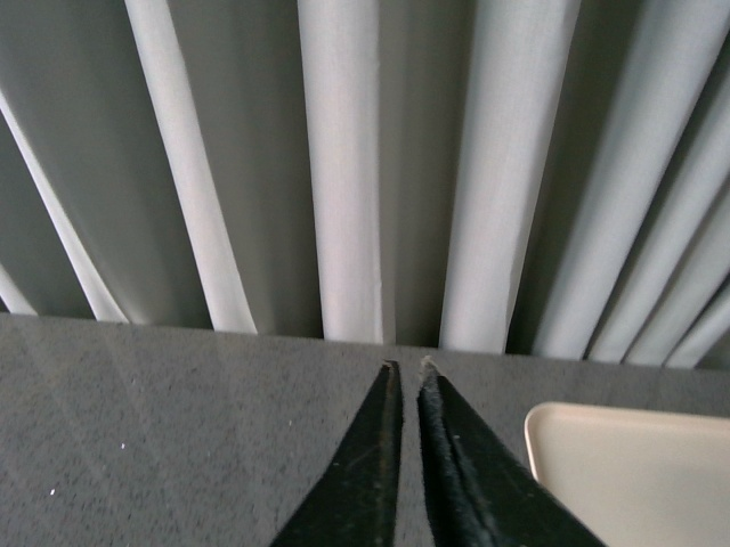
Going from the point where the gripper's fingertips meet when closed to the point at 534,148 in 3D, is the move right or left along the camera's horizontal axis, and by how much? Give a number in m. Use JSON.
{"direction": "right", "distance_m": 0.121}

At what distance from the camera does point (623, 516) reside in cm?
34.6

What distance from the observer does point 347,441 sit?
73mm

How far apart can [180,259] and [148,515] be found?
266mm

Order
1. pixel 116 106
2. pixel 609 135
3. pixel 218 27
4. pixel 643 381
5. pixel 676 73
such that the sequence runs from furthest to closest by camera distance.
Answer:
pixel 643 381 > pixel 116 106 > pixel 609 135 > pixel 218 27 > pixel 676 73

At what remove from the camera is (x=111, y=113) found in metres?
0.396

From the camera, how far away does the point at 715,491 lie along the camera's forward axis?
14.35 inches

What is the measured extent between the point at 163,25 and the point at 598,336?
0.472 meters

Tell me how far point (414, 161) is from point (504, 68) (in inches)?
4.04

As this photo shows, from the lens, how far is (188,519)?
0.337 m

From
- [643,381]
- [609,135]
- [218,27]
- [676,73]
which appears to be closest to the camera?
[676,73]

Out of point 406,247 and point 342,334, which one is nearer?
point 406,247

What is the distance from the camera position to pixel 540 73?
0.309 metres

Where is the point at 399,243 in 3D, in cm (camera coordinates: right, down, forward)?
(3.4, -3.5, 43.3)

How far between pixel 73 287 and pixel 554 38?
1.828ft

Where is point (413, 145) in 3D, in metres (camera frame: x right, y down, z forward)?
(0.041, -0.113, 0.380)

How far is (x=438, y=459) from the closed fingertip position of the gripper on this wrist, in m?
0.023

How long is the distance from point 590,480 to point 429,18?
38.0 cm

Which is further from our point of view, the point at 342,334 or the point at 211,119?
the point at 342,334

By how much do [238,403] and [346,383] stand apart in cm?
10.5

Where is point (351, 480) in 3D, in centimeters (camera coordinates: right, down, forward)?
(-0.2, 2.9, 6.5)

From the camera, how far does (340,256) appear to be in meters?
0.431

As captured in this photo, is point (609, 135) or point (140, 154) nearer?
point (609, 135)

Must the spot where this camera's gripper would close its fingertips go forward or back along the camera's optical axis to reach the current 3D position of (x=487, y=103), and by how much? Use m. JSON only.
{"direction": "forward", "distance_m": 0.236}

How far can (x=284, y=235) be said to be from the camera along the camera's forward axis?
46.5 centimetres

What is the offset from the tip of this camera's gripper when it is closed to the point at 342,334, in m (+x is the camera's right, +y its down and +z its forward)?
(-0.032, 0.038, 0.403)

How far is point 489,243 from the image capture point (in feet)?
1.339
